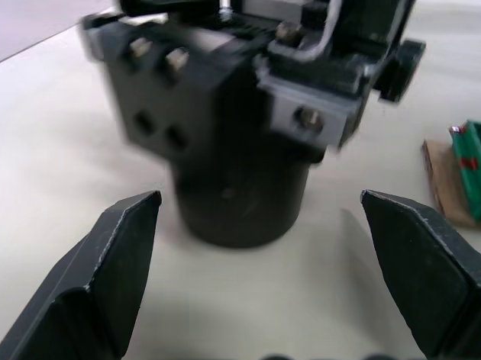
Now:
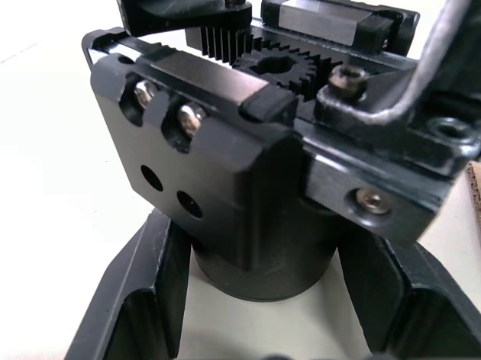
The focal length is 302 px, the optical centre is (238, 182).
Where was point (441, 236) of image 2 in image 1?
hidden
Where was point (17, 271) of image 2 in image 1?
[34, 257]
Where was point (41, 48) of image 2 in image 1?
[47, 62]
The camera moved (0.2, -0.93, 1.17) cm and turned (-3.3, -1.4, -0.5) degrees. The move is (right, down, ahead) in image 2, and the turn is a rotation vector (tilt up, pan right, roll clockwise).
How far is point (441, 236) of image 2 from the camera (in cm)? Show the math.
Same point in image 1: hidden, so can't triangulate
Depth by eye ≈ 10.1 cm
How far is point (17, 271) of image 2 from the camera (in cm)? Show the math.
Same point in image 1: (34, 257)
Lens distortion: small
With the camera's turn undone = (34, 257) rotated by (3.3, 1.4, 0.5) degrees = (46, 236)
Disparity in y = 236 - 271 = -35 px
Pixels from centre = 236 - 182 = 54 px
Depth = (focal length · move down - pixels from centre · move ahead) / disparity = (302 · (-0.93) - 54 · 1.17) / (-35) = (-280.86 - 63.18) / (-35) = -344.04 / (-35) = 9.8 cm
